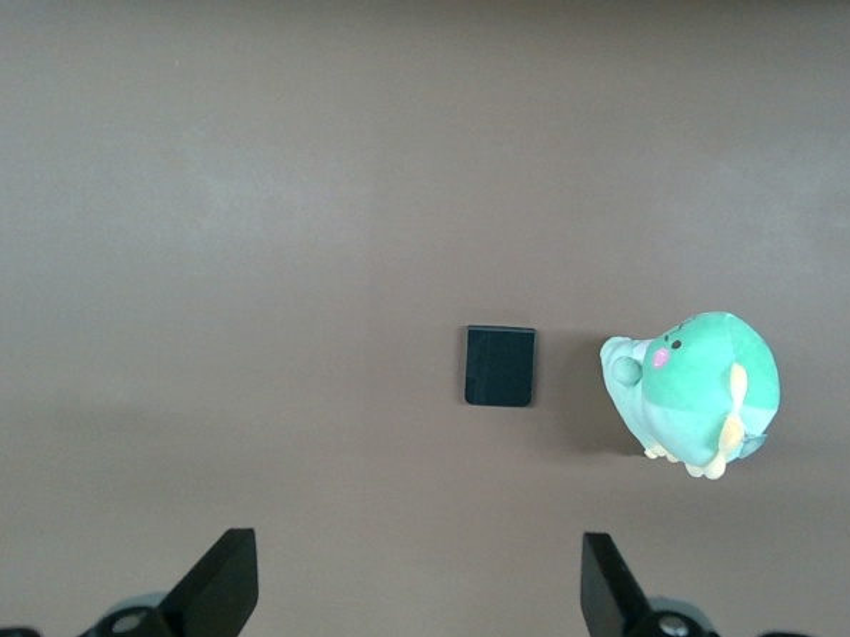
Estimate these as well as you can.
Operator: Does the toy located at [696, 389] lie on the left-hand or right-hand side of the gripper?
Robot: Right
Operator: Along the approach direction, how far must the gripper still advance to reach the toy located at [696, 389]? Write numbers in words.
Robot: Two hundred fifty-five millimetres
